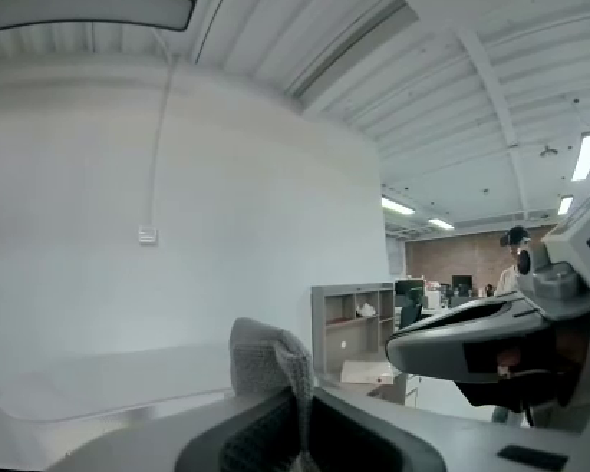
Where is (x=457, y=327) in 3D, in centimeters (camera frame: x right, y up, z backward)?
(9.9, -5.1, -10.4)

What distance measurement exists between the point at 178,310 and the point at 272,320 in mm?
556

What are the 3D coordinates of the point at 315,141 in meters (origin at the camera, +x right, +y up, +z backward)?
(0.161, 0.792, -1.799)

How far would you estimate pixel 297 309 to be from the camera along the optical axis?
138.7 centimetres

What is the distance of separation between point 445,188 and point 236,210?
11.728ft

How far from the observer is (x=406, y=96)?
173.4 cm

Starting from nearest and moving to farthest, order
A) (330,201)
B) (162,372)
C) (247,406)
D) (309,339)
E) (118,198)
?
(247,406)
(162,372)
(118,198)
(309,339)
(330,201)

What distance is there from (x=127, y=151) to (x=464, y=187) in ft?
14.00

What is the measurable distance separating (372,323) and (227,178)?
159.0cm

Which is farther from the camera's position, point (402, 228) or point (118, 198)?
point (402, 228)

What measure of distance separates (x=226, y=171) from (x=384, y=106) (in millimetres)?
1604

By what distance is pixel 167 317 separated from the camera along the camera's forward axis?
3.136 feet

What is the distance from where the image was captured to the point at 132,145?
1.03m

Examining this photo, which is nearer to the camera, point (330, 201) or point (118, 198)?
point (118, 198)

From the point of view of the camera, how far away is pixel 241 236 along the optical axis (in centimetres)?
128.2

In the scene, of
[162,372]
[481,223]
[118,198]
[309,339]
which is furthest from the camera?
[481,223]

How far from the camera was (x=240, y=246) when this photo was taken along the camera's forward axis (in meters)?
1.26

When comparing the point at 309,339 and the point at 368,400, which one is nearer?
the point at 368,400

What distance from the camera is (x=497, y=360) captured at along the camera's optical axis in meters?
0.07

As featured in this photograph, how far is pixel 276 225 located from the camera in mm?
1425

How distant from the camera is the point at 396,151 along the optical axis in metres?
2.55

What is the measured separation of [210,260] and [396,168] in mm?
2802

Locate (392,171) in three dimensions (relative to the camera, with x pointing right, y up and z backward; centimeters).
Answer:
(138.1, 96.9, -300.5)
